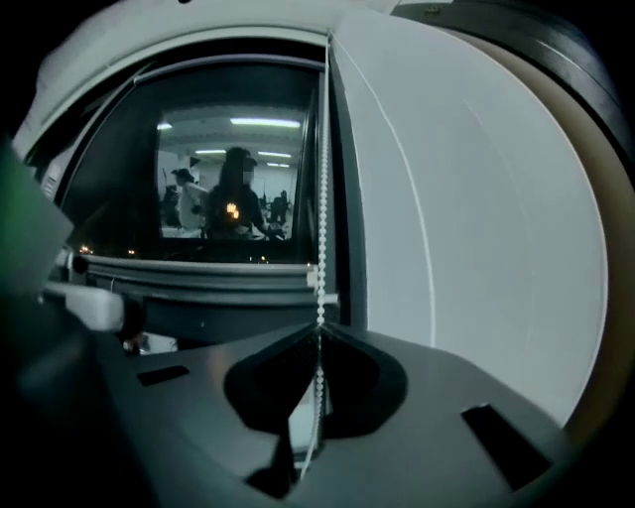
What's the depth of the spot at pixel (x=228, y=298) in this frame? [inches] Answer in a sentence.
The photo places the spot at pixel (x=228, y=298) at a depth of 7.8 inches.
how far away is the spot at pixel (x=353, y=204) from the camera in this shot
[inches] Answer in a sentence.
From where the picture was taken, the spot at pixel (x=353, y=204) is about 9.1 inches away.
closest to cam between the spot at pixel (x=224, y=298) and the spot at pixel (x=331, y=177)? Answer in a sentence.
Looking at the spot at pixel (x=224, y=298) and the spot at pixel (x=331, y=177), what sits nearer the lens is the spot at pixel (x=224, y=298).
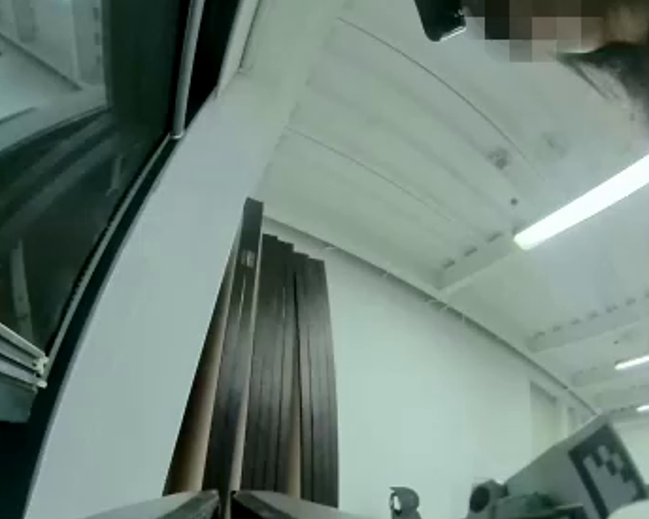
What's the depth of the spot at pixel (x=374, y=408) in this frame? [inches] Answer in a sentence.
The photo places the spot at pixel (x=374, y=408) at a depth of 69.7 inches.
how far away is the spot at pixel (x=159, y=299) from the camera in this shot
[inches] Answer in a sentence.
From where the picture was taken, the spot at pixel (x=159, y=299) is about 21.6 inches away.
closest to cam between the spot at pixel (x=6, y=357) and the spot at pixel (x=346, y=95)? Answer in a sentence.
Looking at the spot at pixel (x=6, y=357) and the spot at pixel (x=346, y=95), what sits nearer the lens is the spot at pixel (x=6, y=357).
